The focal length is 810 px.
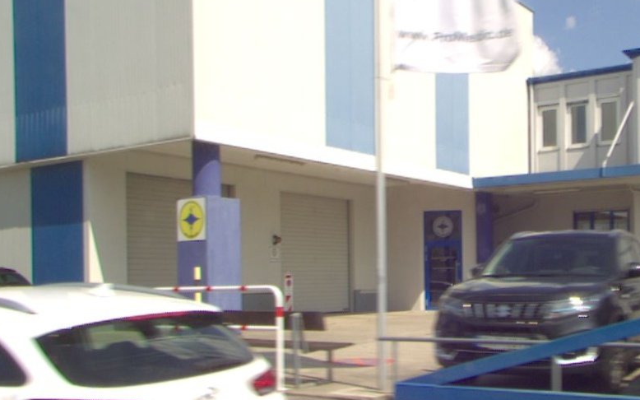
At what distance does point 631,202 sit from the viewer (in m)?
25.7

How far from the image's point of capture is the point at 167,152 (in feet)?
65.8

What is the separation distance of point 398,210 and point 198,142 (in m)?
12.1

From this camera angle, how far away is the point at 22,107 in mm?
20033

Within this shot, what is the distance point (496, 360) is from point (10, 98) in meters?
16.7

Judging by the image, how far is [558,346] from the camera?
6178 mm

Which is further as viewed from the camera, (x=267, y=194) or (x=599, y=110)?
(x=599, y=110)

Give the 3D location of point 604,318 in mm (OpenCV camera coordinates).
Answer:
(2545, 1008, 6939)

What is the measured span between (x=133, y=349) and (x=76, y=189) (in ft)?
50.4

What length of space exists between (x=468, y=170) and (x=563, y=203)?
4.77 meters

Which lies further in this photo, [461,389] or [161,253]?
[161,253]

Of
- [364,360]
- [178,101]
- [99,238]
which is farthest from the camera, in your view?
[99,238]

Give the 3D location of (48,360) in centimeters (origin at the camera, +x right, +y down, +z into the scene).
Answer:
(-122, 70, 377)

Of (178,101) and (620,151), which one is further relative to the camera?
(620,151)

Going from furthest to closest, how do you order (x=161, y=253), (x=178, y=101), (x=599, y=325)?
(x=161, y=253)
(x=178, y=101)
(x=599, y=325)

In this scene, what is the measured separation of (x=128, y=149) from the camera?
1753 centimetres

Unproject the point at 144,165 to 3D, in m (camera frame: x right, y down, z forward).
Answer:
(-4.10, -0.76, 20.01)

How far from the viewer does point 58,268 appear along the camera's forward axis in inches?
764

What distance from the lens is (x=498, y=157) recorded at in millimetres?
26186

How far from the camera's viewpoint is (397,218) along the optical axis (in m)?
27.2

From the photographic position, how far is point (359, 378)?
9.09 meters

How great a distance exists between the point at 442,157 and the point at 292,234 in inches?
195

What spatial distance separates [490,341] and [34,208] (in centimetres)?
1545
